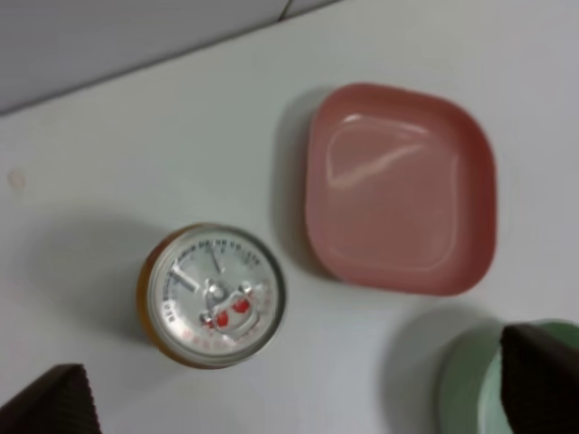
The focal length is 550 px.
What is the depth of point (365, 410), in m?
0.33
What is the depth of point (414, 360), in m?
0.35
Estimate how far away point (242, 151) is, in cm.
33.1
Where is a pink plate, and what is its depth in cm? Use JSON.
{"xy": [401, 202], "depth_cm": 36.0}
